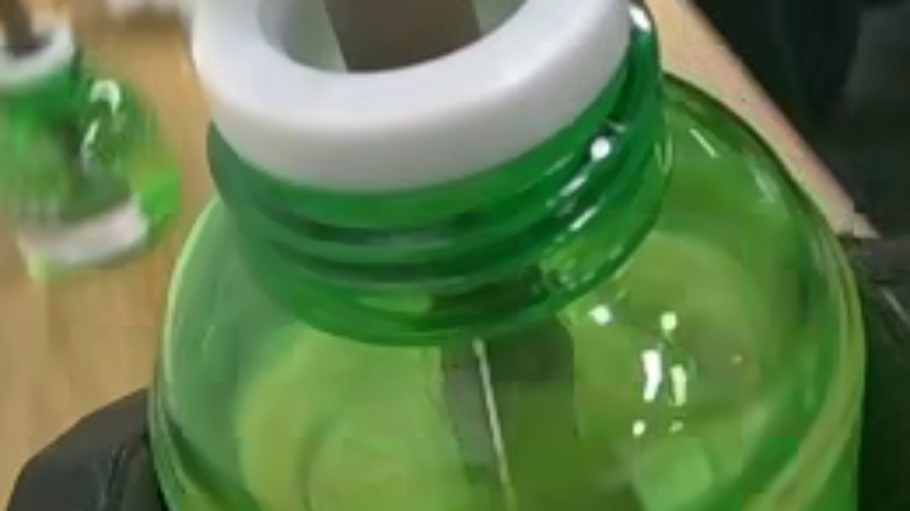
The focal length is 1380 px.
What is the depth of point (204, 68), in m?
0.071
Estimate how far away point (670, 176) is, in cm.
7.7
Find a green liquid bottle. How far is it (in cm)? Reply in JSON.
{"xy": [82, 180], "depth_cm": 30.9}
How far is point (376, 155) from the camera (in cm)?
6.7
